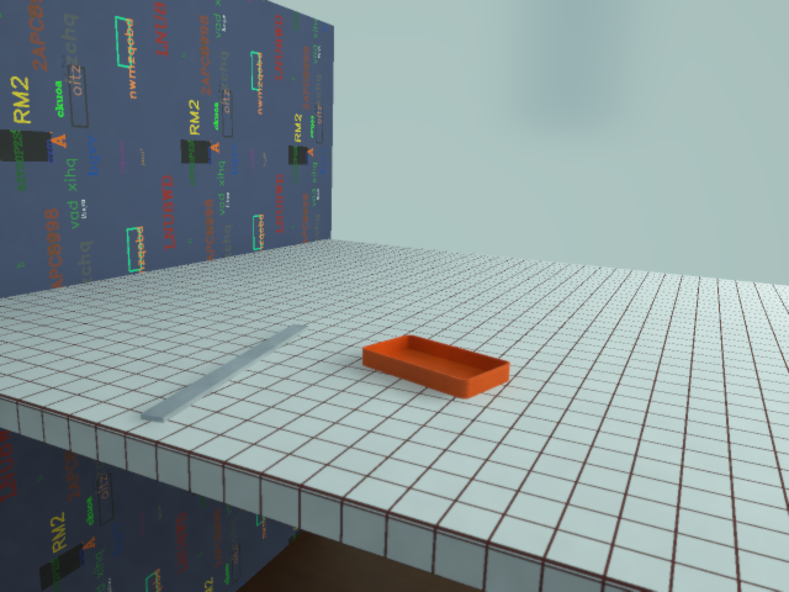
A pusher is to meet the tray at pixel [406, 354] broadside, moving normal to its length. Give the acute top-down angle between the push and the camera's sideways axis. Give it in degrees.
48
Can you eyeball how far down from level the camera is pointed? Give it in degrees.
12
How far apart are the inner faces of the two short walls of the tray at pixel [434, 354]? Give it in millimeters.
119
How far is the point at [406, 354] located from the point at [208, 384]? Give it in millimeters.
196
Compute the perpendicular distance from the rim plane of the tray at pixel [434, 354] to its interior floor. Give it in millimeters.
15
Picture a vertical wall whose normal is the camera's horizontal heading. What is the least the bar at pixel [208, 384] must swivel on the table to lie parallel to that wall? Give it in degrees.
75
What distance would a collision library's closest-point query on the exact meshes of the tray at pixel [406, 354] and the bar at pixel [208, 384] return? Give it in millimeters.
93
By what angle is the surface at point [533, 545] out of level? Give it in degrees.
0
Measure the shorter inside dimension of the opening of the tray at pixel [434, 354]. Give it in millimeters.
68
